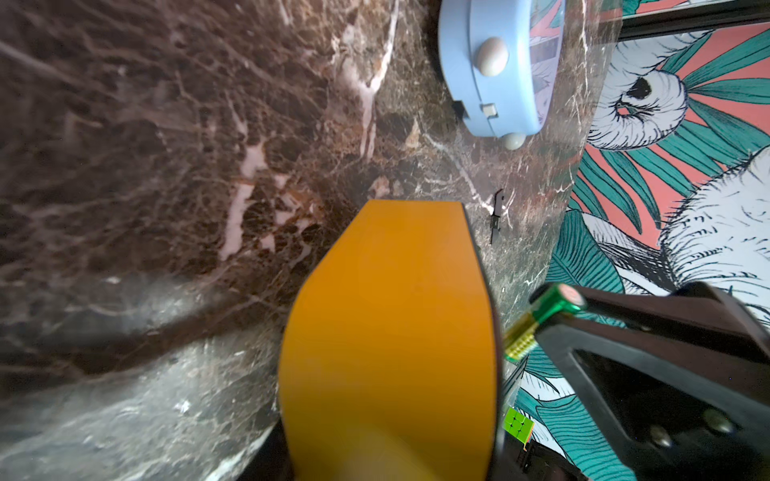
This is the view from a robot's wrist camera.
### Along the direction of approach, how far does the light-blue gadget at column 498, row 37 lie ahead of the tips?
About 2.9 inches

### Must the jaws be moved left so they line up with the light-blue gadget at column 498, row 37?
No

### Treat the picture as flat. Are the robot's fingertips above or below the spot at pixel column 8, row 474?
Above

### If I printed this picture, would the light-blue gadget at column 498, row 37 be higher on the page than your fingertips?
Yes

